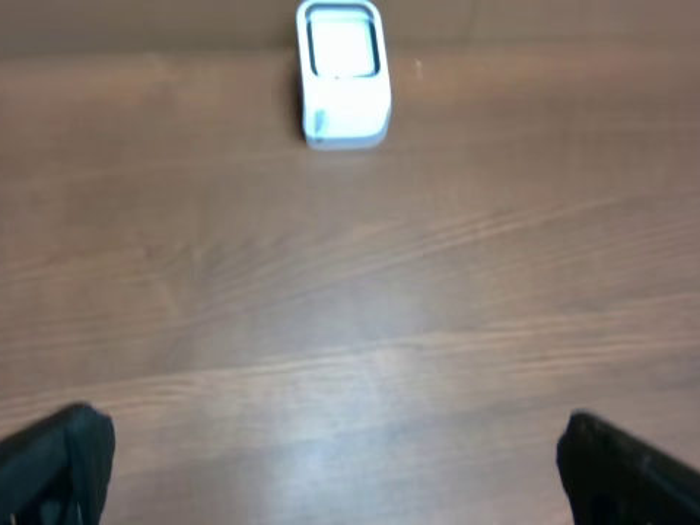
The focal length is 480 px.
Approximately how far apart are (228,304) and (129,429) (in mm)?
129

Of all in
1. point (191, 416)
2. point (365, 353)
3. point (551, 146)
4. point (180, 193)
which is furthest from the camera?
point (551, 146)

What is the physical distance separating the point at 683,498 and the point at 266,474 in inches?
13.97

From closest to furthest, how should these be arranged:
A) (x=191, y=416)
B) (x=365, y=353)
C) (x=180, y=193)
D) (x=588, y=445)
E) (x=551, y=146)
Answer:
(x=588, y=445) → (x=191, y=416) → (x=365, y=353) → (x=180, y=193) → (x=551, y=146)

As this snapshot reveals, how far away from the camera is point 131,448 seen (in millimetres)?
364

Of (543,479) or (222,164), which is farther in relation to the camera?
(222,164)

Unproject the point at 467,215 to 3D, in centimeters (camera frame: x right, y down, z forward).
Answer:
(12.4, -5.0, 50.9)

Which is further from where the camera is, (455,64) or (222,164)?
(455,64)

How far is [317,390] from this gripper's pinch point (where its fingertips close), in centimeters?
32.2

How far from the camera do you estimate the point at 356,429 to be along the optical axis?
39.8cm

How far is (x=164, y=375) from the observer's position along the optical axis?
391mm

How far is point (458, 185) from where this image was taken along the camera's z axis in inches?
20.60

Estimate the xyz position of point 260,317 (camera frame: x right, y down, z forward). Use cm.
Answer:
(-8.1, 4.9, 42.5)

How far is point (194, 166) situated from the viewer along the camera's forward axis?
481 millimetres

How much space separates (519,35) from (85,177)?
21.97 inches

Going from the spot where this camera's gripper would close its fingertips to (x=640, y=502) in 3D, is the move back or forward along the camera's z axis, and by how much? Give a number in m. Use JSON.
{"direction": "back", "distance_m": 0.022}

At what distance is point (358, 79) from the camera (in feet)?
1.559

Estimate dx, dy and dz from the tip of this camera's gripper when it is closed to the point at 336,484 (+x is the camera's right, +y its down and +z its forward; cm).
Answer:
(-0.7, 14.4, 28.3)

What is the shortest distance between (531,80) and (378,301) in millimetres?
375

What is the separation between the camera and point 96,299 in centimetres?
40.8

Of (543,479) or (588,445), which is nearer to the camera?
(588,445)

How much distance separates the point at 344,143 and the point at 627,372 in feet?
1.195

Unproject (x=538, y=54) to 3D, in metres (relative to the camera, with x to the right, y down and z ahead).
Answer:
(0.250, -0.276, 0.635)

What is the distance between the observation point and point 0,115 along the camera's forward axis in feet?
1.545

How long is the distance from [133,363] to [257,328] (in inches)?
4.22

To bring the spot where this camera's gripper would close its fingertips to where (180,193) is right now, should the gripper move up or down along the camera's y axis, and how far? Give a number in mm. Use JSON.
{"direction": "up", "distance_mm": 103}

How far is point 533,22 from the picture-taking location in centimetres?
61.6
